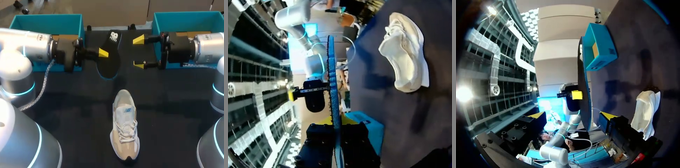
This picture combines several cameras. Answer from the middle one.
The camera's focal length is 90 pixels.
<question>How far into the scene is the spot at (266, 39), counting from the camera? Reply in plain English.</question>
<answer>The depth is 3.47 m.</answer>
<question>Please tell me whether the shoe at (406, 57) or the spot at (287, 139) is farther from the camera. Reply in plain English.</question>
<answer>My answer is the spot at (287, 139).</answer>
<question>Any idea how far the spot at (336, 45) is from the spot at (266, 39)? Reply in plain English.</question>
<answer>Approximately 4.72 m.</answer>
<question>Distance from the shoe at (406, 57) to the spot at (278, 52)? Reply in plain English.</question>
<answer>Around 6.94 m, point to point.</answer>
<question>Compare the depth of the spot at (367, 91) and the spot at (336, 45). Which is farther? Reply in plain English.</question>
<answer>The spot at (336, 45), I'd say.</answer>
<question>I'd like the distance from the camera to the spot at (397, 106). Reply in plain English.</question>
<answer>Roughly 0.34 m from the viewpoint.</answer>
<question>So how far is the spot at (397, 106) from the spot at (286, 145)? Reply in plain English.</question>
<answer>I get 7.35 m.</answer>
